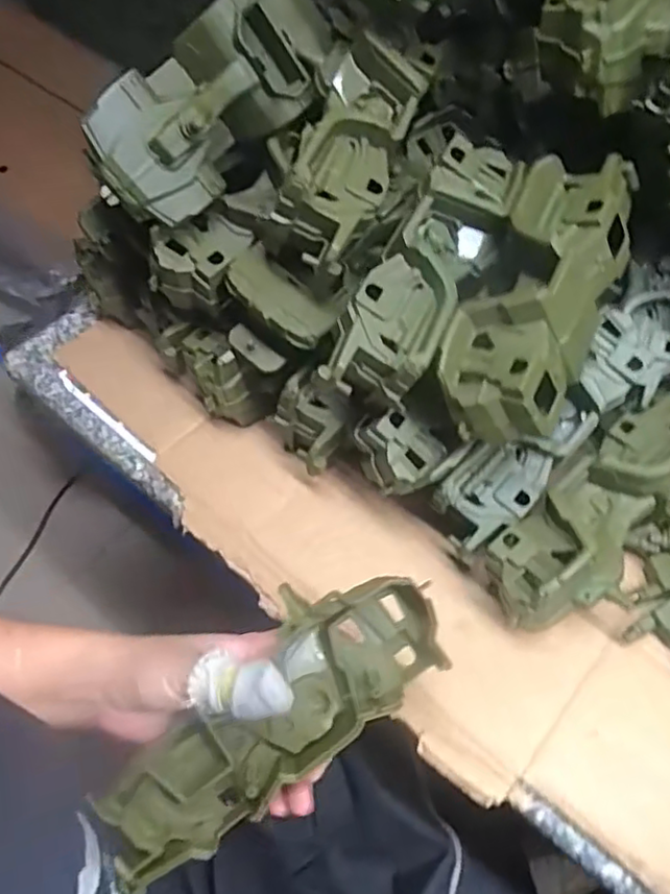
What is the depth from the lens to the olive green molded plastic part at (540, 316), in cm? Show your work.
Edge pixels: (612, 156), (487, 441)
Physical span parallel to the image plane ≈ 17.7 cm
Span in the image = sqrt((612 - 487)^2 + (441 - 156)^2) = 311 px
Focal length ≈ 670 px
Distance = focal length * physical span / span in the image = 670 * 17.7 / 311 = 38.1 cm
